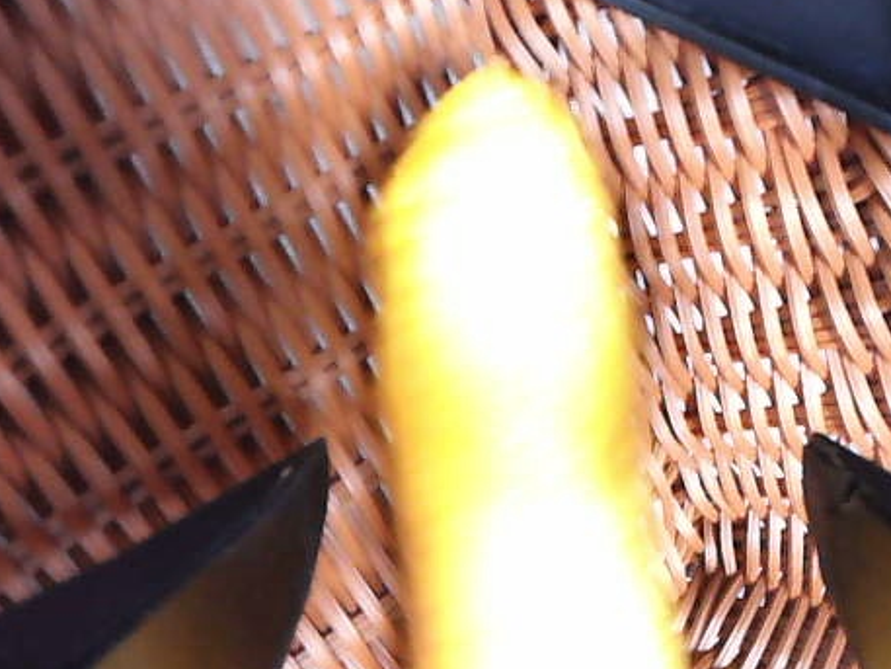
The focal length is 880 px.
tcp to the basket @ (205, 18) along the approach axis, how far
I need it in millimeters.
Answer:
approximately 11 millimeters
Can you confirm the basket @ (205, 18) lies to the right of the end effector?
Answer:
no
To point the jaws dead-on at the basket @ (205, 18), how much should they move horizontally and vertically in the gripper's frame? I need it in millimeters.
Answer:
left 49 millimeters, up 64 millimeters
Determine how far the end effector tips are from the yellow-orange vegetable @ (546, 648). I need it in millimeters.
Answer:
approximately 25 millimeters
